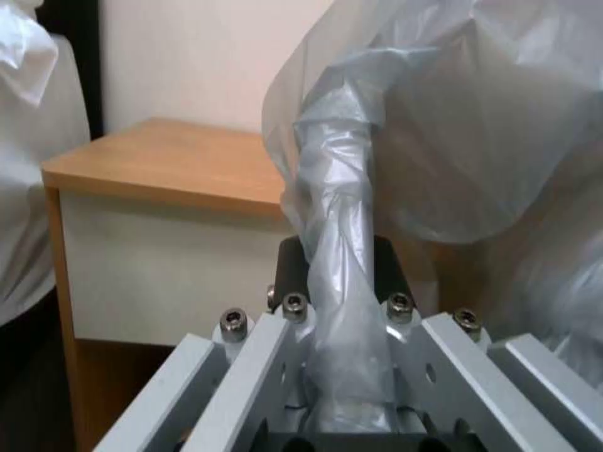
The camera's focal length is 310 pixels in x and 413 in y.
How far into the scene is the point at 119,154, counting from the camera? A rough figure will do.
15 inches.

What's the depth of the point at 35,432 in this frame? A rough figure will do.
16 inches.

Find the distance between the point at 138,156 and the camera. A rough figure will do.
15 inches.

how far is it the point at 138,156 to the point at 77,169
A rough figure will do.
3 inches.

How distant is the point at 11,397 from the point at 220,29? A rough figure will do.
21 inches.

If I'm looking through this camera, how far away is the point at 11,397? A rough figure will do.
14 inches.

